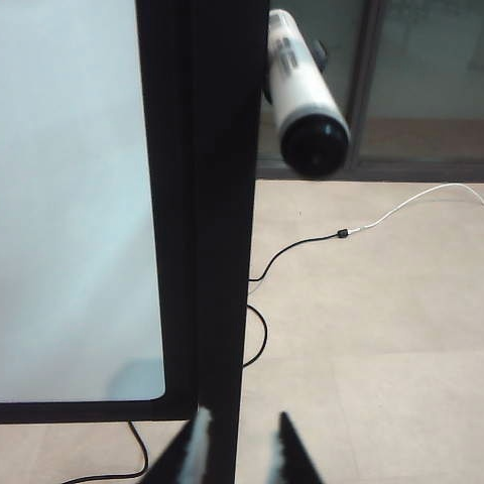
Want to know: the whiteboard at <46, 202> or the marker pen at <299, 86>, nearer the gripper tips?
(1) the marker pen
(2) the whiteboard
1
